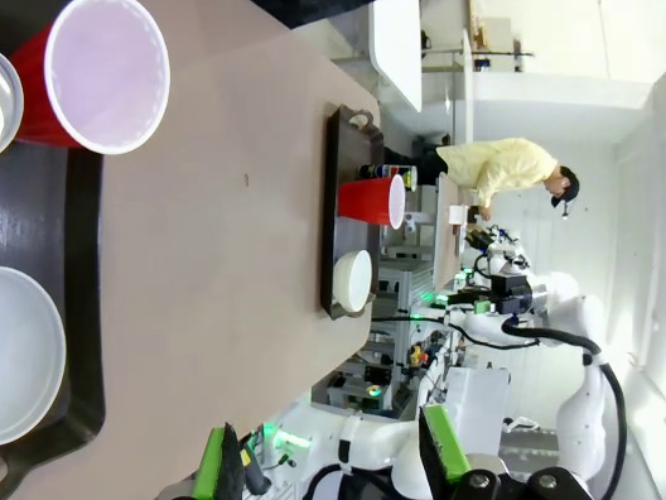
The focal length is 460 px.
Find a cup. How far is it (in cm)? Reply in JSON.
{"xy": [375, 202], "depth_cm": 79.6}
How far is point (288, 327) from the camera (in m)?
0.714
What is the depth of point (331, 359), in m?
0.897
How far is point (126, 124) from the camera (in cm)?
25.3
